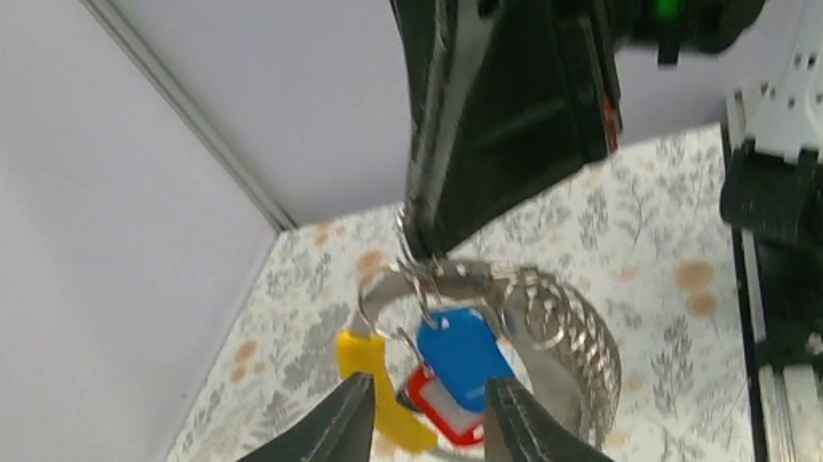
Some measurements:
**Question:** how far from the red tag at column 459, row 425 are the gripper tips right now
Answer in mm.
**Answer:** 56 millimetres.

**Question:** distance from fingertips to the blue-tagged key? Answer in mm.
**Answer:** 40 millimetres.

